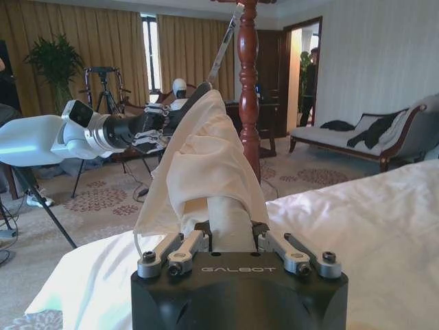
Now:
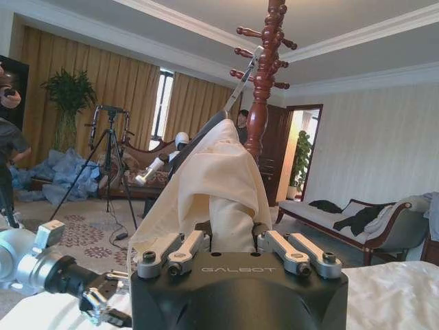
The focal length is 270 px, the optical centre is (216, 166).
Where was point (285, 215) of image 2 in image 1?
[297, 143]
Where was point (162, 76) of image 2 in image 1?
[144, 23]
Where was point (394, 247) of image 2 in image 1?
[410, 151]
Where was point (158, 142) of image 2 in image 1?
[157, 95]
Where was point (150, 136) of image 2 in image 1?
[148, 90]
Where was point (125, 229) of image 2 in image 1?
[146, 185]
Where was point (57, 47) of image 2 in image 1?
[26, 13]
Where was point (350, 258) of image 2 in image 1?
[366, 171]
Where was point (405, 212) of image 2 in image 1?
[420, 115]
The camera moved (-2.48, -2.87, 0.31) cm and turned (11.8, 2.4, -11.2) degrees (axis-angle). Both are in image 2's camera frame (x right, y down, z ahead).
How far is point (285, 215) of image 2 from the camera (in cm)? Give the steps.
Match in image 1: (297, 143)
Lens distortion: small
Without the rotation = (297, 143) rotated by (-11.8, -2.4, 11.2) degrees = (283, 214)
Shift in x = 283 − 285 = -2 px, too small to triangulate
Depth by eye ≈ 485.9 cm
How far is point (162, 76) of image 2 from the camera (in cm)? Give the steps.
Match in image 1: (144, 23)
Lens distortion: small
Without the rotation = (144, 23) rotated by (-11.8, -2.4, 11.2) degrees = (160, 76)
Shift in x = 160 − 162 = -2 px, too small to triangulate
Depth by eye ≈ 520.0 cm
